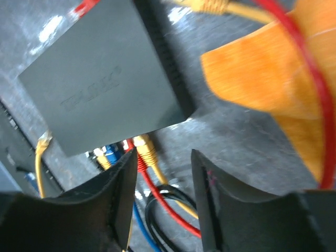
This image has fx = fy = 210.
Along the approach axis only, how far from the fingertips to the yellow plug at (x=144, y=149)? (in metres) 0.024 meters along the approach axis.
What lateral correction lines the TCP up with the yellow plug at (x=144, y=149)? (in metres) Best guess: 0.018 meters to the left.
